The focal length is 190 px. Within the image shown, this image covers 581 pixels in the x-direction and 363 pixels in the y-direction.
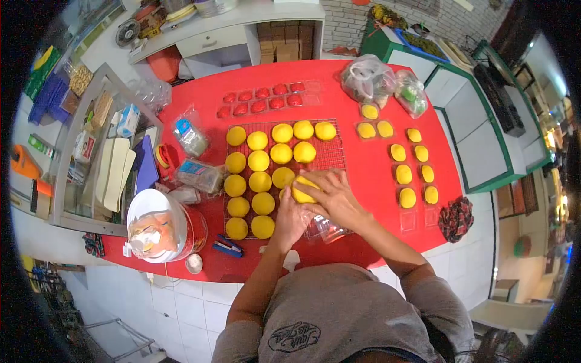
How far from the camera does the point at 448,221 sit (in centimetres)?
52.7

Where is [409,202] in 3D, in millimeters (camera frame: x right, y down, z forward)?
(383, 83, 539)

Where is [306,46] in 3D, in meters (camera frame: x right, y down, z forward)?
(0.102, -1.215, 1.420)

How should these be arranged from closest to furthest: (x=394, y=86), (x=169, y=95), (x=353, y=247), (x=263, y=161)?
(x=353, y=247) → (x=263, y=161) → (x=394, y=86) → (x=169, y=95)

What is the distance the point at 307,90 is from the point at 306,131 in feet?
0.71

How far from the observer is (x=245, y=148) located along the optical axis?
2.038 ft

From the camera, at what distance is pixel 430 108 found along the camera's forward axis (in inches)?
27.45

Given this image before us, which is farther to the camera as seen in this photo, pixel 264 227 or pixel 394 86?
pixel 394 86

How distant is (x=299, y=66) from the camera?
0.81 meters

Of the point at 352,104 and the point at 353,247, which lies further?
the point at 352,104

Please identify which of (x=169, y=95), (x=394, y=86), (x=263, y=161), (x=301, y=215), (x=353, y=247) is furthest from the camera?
(x=169, y=95)

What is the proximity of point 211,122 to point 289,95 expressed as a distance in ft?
1.06

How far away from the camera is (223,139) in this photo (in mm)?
630

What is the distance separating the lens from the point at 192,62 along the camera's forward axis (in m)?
1.19

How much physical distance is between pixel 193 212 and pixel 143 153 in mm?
395

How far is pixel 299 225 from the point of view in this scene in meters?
0.41

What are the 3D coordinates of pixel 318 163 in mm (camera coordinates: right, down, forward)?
(75, -46, 605)

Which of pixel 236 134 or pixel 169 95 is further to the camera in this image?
pixel 169 95

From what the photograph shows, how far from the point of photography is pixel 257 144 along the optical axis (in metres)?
0.60

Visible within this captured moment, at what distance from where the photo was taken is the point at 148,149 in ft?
1.99

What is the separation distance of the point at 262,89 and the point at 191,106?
1.061ft

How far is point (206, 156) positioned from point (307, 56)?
150.5 cm

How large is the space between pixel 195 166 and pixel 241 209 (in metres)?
0.21
